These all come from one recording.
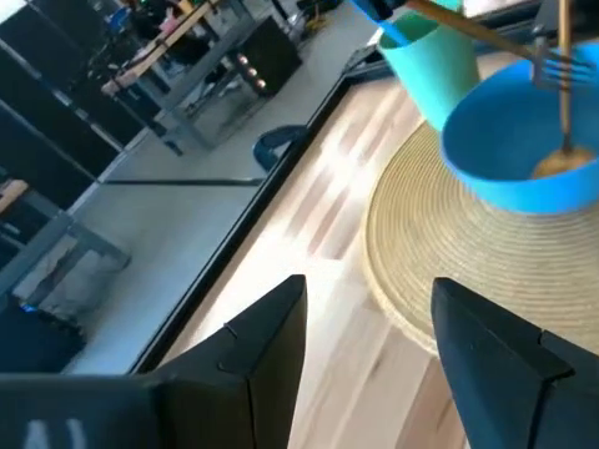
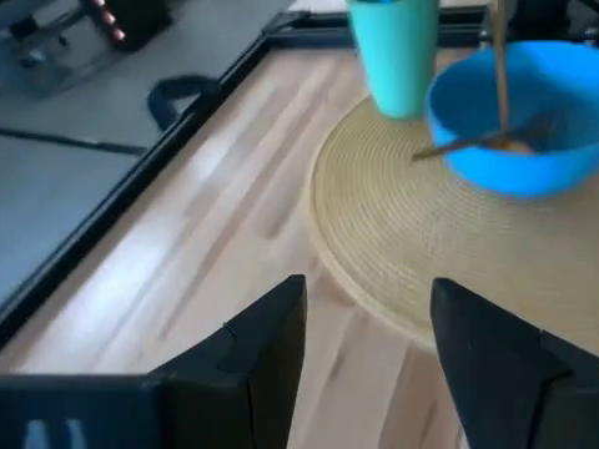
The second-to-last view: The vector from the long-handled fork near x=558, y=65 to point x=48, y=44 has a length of 4945mm.
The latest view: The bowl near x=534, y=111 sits 329mm from the camera.
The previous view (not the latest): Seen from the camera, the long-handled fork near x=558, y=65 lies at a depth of 287mm.
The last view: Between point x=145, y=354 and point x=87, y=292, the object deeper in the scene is point x=87, y=292.
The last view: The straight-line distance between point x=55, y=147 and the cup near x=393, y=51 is 2803mm.
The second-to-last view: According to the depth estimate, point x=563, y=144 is 297mm from the camera.
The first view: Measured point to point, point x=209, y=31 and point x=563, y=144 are 3857mm apart.
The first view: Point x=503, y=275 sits 293mm from the camera.
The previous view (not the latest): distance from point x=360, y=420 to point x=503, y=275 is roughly 153mm
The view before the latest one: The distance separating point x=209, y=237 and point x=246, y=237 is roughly 2194mm.
